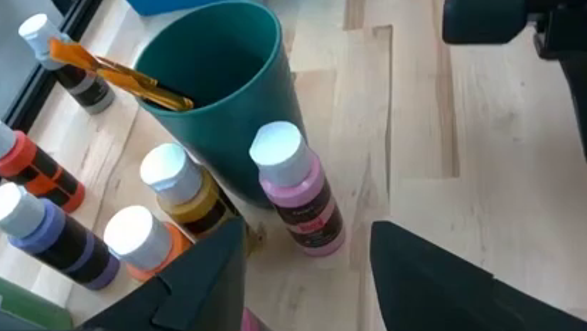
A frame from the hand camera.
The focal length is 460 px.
> The point at (212, 171) or the point at (323, 49), farther from camera?
point at (323, 49)
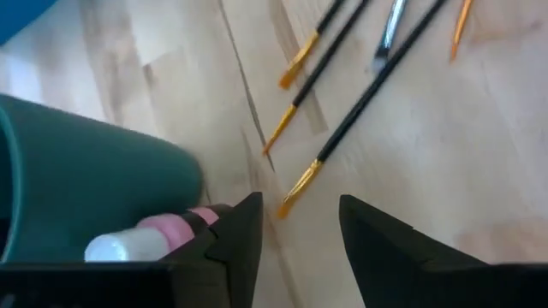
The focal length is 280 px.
> The point at (171, 100) or the point at (515, 68), farther from camera?
point at (171, 100)
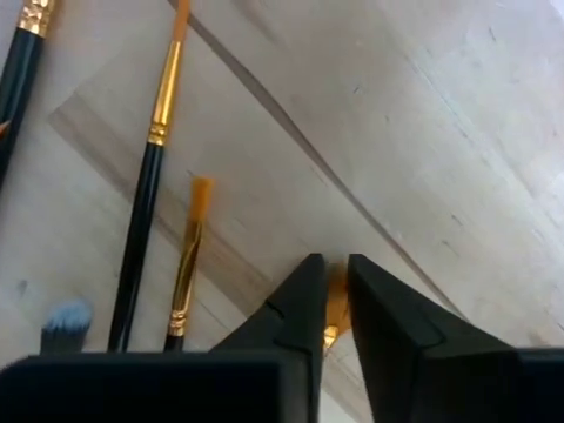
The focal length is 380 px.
> The point at (387, 322) or the point at (288, 217), farther from camera?
point at (288, 217)
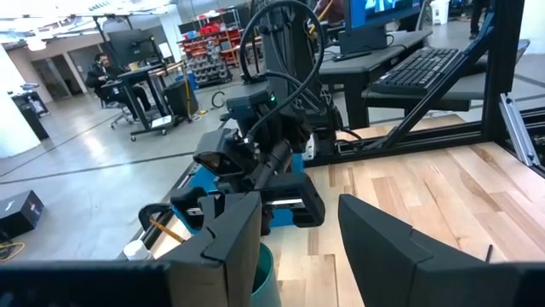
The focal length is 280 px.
> The point at (70, 79) or the point at (100, 216), farther from camera?
point at (70, 79)
